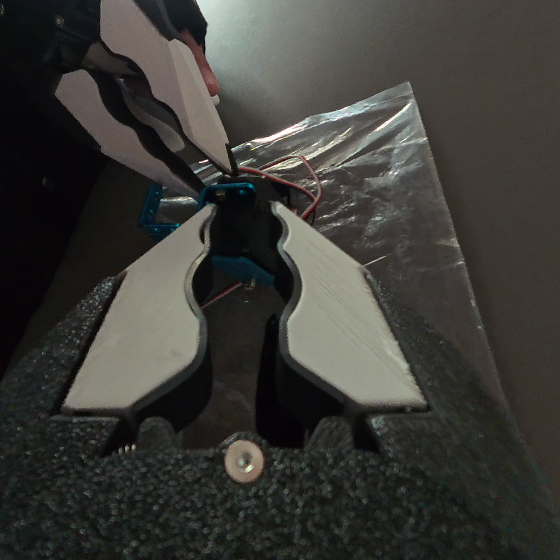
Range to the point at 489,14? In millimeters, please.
The camera is 181 millimeters from the point at 489,14.
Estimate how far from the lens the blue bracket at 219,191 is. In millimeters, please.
Roughly 147 millimeters from the viewpoint.
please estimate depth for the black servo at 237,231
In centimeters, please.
The black servo at 237,231 sits about 14.7 centimeters away.
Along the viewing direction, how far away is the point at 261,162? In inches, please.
It's about 8.5 inches away.
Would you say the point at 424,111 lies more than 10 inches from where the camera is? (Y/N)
N.
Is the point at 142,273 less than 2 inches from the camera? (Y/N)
N.
